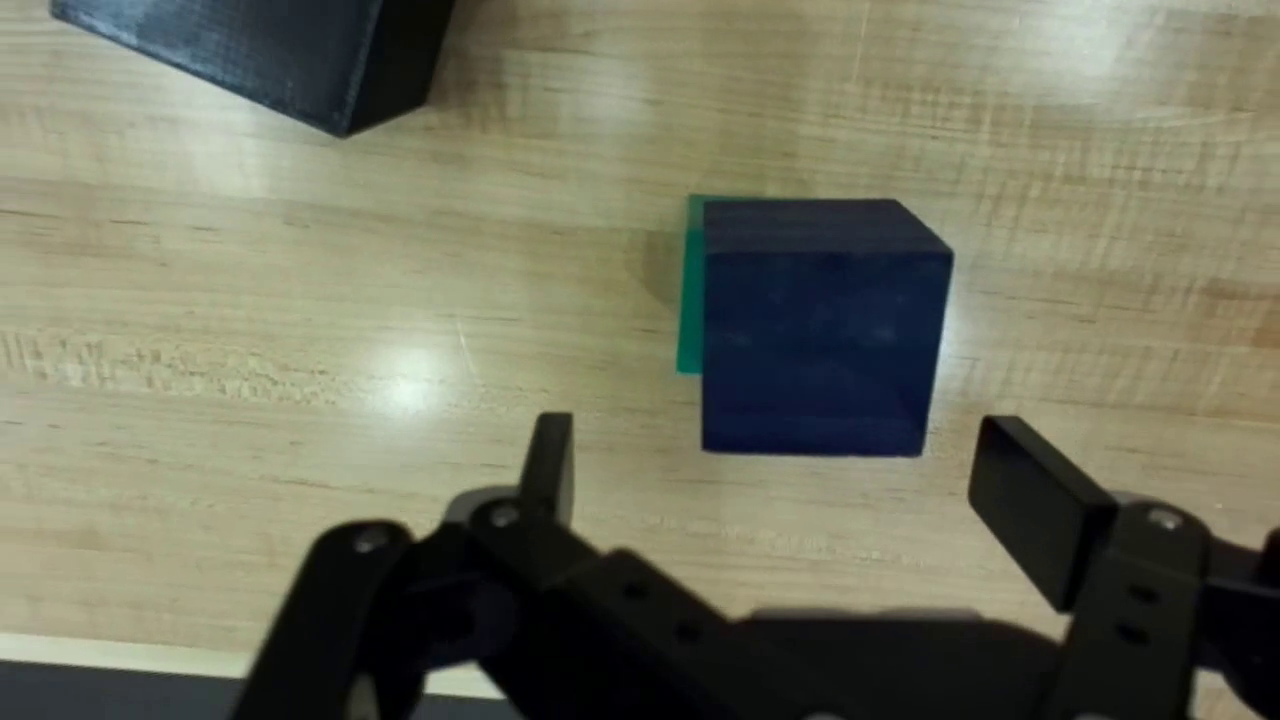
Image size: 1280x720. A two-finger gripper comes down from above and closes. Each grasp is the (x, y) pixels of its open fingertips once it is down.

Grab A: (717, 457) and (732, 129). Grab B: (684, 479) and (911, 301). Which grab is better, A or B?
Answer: A

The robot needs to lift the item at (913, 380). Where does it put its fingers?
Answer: [[641, 324], [954, 314]]

